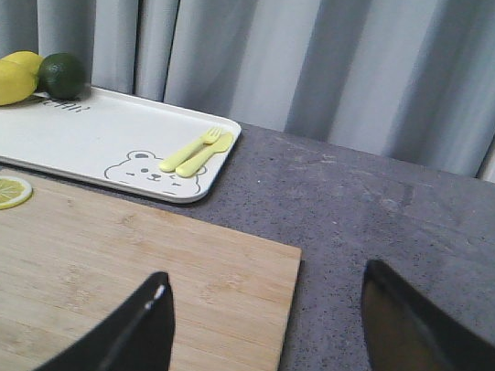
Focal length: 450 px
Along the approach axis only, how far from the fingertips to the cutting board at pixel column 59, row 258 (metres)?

0.229

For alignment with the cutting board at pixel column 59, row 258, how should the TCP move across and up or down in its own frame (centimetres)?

left: 17.3 and down: 12.4

